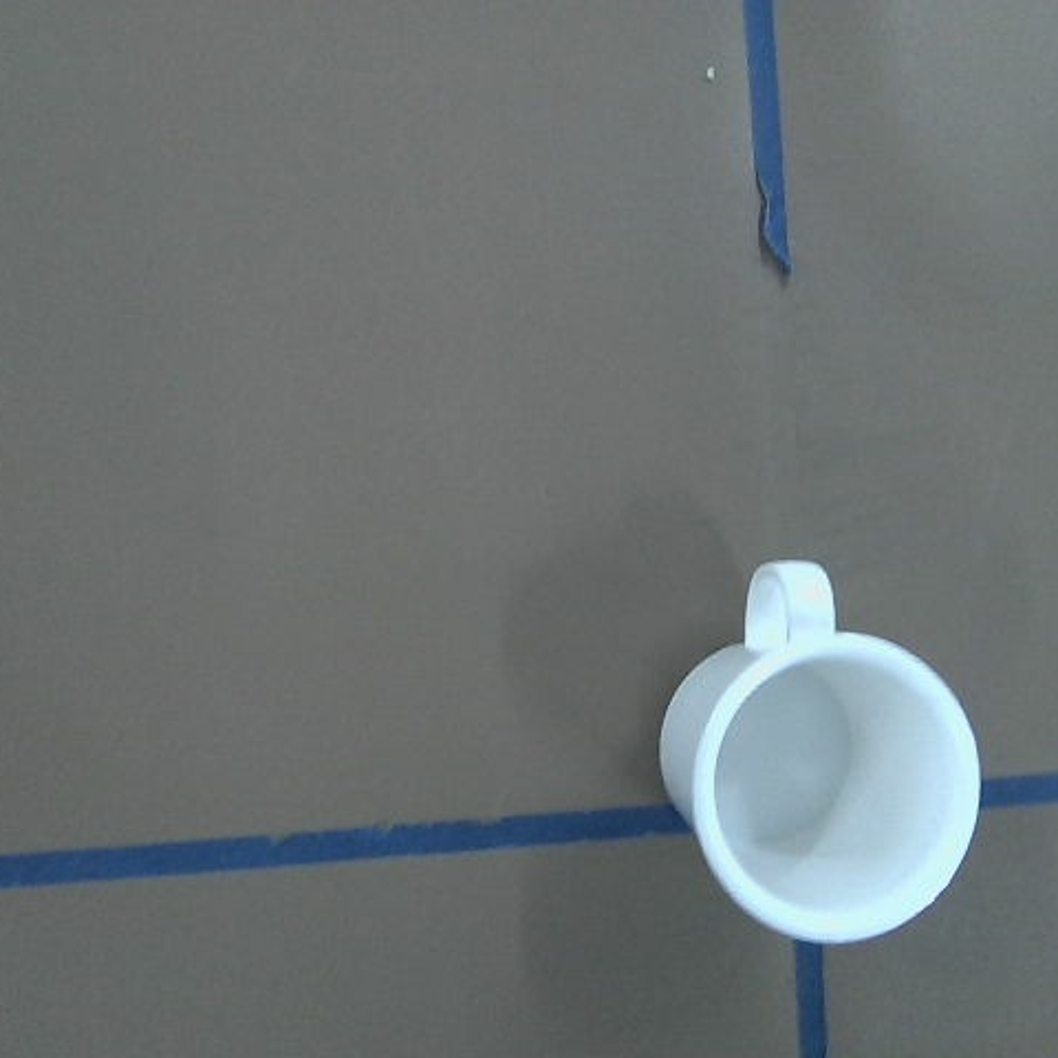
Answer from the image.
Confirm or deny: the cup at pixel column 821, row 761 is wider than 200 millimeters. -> Nope.
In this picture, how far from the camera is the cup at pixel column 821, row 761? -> Close to 31.3 centimeters.
